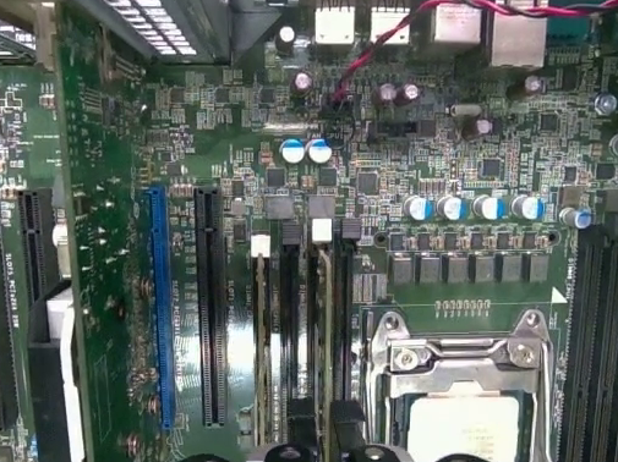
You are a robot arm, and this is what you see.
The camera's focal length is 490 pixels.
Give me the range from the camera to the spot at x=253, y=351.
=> Looks like 18.4 cm.
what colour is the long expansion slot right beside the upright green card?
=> Blue
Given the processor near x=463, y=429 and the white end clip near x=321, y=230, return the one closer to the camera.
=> The white end clip, I think.
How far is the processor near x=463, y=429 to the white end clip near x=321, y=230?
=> Close to 9.9 cm.
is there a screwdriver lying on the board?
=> No, there's no screwdriver in view.
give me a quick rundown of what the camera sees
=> It's a view down onto a green computer motherboard, with a processor in a metal retention frame at the lower right and memory slots on either side of it. Expansion slots and an upright green card are on the left, and a twisted cable crosses the top right. The dark gripper tips show at the bottom edge.
